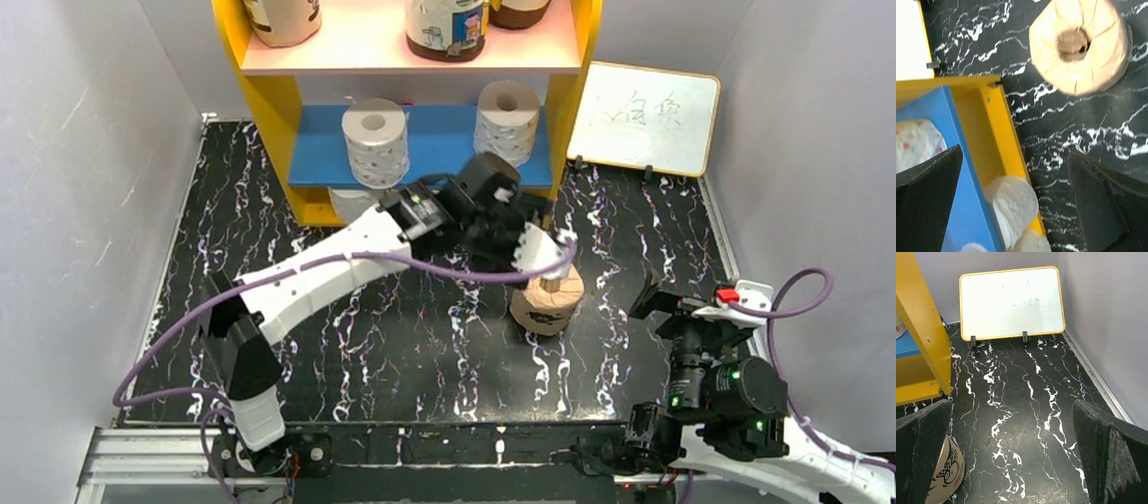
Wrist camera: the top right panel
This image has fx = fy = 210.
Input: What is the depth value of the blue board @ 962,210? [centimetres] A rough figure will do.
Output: 34 centimetres.
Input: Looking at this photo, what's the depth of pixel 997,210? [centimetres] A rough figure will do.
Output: I'd say 34 centimetres.
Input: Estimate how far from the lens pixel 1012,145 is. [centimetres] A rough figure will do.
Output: 42 centimetres, roughly.
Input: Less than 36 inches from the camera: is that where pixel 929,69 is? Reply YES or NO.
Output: YES
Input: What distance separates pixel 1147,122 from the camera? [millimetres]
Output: Depth: 300 millimetres.
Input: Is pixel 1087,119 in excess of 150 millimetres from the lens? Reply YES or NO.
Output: YES
